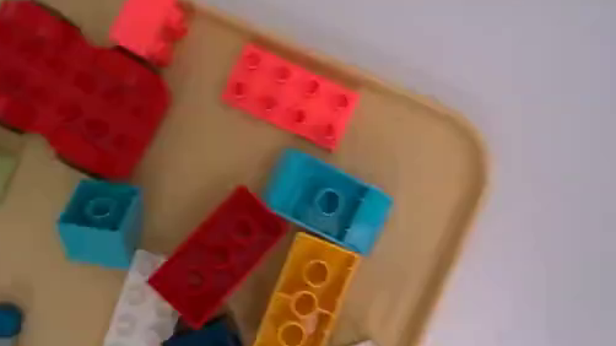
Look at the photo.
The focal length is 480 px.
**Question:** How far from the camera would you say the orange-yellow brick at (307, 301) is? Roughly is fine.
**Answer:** 23 cm

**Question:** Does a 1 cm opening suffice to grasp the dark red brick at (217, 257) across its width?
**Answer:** nope

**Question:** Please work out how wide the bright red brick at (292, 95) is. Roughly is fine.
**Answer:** 3 cm

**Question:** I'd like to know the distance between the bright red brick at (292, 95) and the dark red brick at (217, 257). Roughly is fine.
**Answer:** 9 cm

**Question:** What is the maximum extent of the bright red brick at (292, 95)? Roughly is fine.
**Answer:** 7 cm

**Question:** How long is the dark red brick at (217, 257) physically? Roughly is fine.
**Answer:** 6 cm

